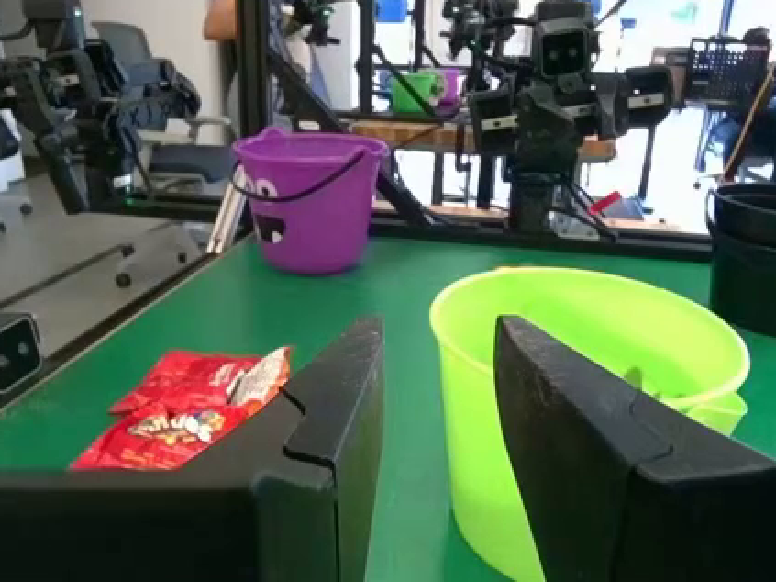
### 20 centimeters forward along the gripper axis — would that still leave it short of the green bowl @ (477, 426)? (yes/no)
No.

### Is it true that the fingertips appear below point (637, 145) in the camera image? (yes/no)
Yes.

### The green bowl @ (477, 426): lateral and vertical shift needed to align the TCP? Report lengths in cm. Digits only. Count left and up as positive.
-2.4, -10.8

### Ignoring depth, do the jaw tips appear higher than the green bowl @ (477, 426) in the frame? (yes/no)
Yes.

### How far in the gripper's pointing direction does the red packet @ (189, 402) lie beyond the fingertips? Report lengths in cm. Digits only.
22.8

